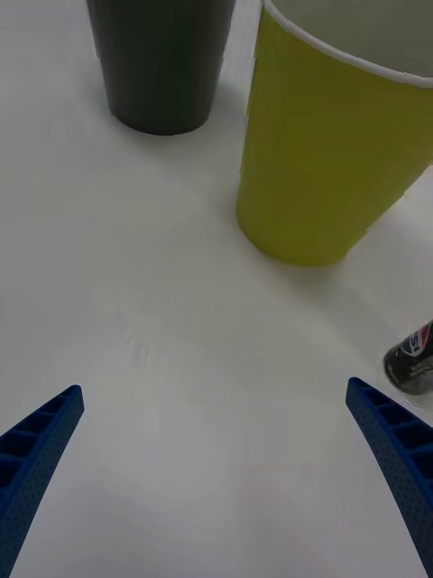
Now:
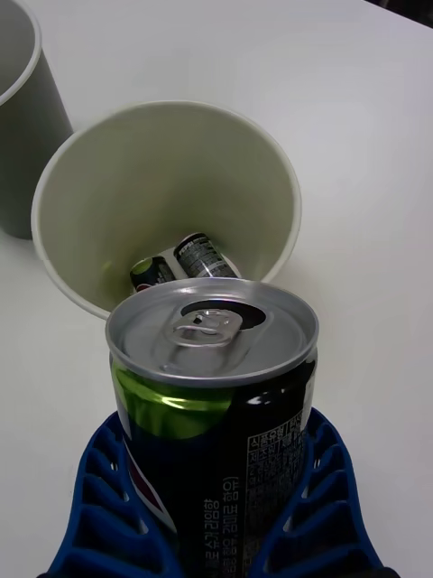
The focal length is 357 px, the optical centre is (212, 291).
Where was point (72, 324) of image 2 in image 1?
[173, 207]
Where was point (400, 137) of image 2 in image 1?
out of view
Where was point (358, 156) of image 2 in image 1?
out of view
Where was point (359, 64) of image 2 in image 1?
out of view
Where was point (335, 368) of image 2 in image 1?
out of view
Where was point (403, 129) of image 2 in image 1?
out of view
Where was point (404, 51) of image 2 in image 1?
out of view
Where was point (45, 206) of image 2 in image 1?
out of view
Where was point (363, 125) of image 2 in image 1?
out of view
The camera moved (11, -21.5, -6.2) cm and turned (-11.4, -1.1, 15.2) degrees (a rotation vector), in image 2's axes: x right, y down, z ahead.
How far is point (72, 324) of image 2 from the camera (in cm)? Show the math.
In image 1: (173, 207)
Lens distortion: small
With the camera's turn undone = (173, 207) rotated by (11.4, 1.1, -15.2) degrees = (146, 142)
Parallax in y = 142 - 324 = -182 px
Pixels from centre = 142 - 291 = -149 px
Depth = (focal length * move down - pixels from centre * move ahead) / parallax = (357 * (-21.5) - (-149) * (-6.2)) / (-182) = (-7675.5 - 923.8) / (-182) = -8599.3 / (-182) = 47.2 cm
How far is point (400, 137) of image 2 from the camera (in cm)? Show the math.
In image 1: out of view, so can't triangulate
Depth by eye ~ 56.6 cm
